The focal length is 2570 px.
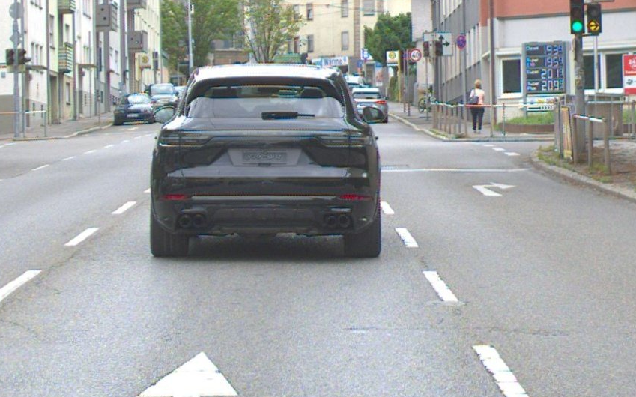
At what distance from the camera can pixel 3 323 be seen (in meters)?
16.2

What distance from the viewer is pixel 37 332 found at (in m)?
15.9

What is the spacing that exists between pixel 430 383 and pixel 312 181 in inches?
312

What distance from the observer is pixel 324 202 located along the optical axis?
68.5 ft

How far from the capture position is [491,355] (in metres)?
14.4

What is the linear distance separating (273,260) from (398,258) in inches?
41.6

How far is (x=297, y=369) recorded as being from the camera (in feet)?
45.2

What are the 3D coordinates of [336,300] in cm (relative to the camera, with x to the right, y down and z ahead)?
(13, 71, 1795)

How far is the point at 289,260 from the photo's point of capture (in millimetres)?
21567

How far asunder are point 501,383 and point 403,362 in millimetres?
1294

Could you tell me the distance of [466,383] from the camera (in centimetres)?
1299

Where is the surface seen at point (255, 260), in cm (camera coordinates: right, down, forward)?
(-52, 51, 2143)

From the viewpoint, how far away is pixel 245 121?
68.0 ft

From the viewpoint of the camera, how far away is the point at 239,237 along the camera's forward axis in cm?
2151

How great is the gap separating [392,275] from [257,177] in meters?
1.43

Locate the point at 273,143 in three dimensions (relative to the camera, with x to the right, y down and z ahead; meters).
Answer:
(-0.36, -0.44, 20.82)

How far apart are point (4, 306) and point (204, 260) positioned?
163 inches

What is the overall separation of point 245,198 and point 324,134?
0.83 metres
